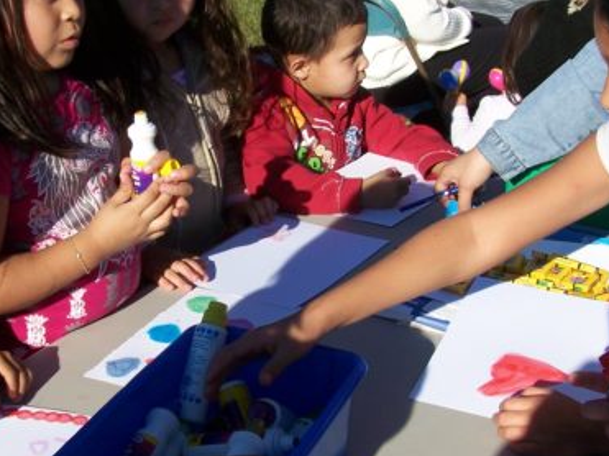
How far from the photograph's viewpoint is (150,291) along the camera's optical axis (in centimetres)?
161

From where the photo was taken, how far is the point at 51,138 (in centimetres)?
147

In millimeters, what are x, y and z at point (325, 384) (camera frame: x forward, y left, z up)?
(1190, -27, -198)

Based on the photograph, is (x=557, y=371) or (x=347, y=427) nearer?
(x=347, y=427)

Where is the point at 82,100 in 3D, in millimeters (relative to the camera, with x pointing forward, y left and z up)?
(1577, 373, 214)

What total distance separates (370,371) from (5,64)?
711 mm

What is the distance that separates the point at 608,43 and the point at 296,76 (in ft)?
3.58

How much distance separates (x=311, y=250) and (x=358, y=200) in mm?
224

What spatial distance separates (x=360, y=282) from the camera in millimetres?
1374

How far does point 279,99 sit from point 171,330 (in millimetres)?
864

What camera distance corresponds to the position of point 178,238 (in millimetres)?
1956

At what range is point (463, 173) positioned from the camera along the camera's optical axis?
1941mm

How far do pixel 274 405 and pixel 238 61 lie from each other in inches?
42.5

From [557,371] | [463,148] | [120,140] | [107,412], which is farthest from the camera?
[463,148]

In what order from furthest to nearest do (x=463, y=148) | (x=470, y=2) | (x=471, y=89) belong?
(x=470, y=2) > (x=471, y=89) > (x=463, y=148)

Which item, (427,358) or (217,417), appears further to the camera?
(427,358)

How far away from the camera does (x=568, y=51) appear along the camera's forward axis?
2334 mm

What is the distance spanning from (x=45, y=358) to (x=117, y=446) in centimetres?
39

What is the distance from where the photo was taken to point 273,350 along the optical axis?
1.19 m

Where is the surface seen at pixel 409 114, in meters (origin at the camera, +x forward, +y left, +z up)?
(3.13, -0.34, 0.37)

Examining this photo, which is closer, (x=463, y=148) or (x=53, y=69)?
(x=53, y=69)

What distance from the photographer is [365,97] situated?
7.73 ft

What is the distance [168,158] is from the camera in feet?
4.64
